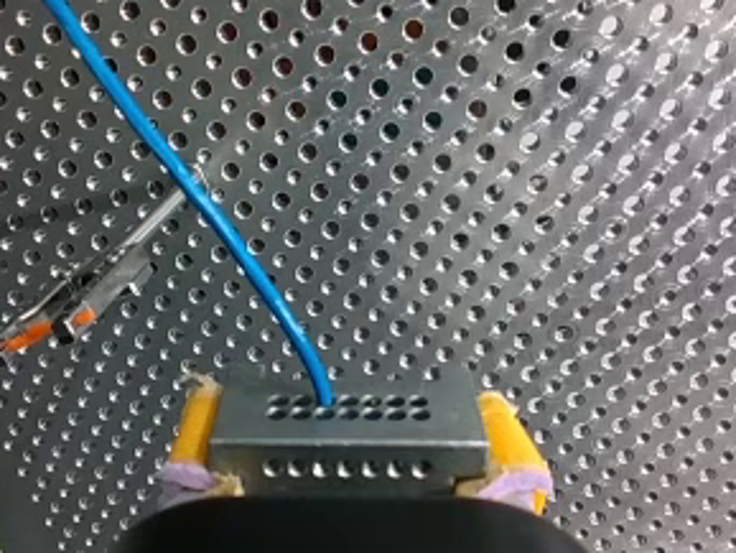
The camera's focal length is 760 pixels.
I need the actual distance from the worktop at (625, 230) to the clip post at (95, 289), not the on-screen one.
About 24.4 centimeters, straight-line.
What is the distance between the camera and the clip post at (95, 289)?
That's 23.7 centimeters.
If you measured from the camera, would the point at (24, 358) or the worktop at (625, 230) be closer?
The closer one is the worktop at (625, 230).
Let me know the depth of the point at (52, 457).
45.6 centimeters from the camera.
distance camera the point at (579, 340)
39.1 centimeters or so.
Based on this photo, what's the distance between the point at (579, 340) and the point at (255, 179)?
Around 18.0 centimeters.
Need depth of the point at (452, 93) from the camera.
Depth: 35.0 centimeters.
